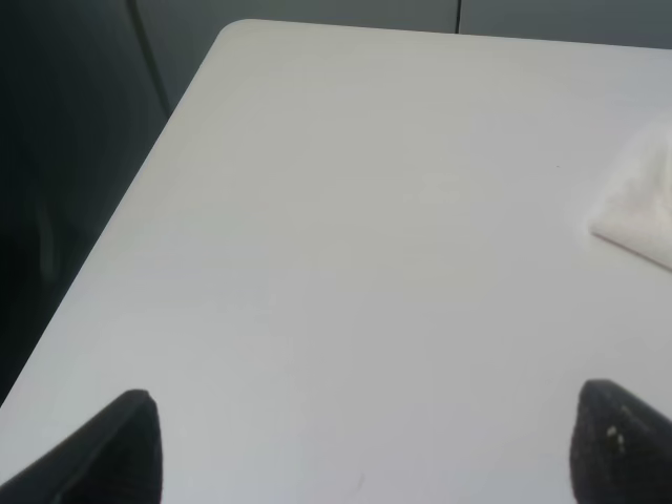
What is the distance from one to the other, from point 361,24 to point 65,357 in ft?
1.59

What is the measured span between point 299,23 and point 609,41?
32.5cm

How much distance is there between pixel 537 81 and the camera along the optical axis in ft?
1.95

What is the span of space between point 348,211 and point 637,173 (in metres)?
0.23

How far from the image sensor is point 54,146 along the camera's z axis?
93.5cm

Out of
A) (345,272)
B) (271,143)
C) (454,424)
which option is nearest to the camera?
(454,424)

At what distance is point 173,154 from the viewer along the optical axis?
1.787 feet

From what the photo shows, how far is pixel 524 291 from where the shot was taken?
44.2 cm

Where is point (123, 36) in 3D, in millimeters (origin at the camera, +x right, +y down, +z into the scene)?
(-268, -270, 818)

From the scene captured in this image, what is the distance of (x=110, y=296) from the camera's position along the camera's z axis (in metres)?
0.45

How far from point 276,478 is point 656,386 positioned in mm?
235

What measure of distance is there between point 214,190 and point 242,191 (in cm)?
2.2

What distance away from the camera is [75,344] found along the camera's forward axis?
1.390ft

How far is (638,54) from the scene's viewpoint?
0.61 m

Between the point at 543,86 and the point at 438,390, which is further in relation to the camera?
the point at 543,86

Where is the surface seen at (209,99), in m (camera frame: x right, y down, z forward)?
(-0.116, -0.138, 0.594)

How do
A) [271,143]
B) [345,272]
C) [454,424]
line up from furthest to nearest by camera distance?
[271,143], [345,272], [454,424]

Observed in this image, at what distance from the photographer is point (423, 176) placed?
1.700 feet

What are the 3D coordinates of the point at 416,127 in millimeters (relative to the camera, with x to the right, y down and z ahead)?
(71, -106, 557)

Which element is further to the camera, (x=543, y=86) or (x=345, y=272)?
(x=543, y=86)

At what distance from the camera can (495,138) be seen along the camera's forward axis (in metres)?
0.55

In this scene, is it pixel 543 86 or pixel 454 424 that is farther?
pixel 543 86

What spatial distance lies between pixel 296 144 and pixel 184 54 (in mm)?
349
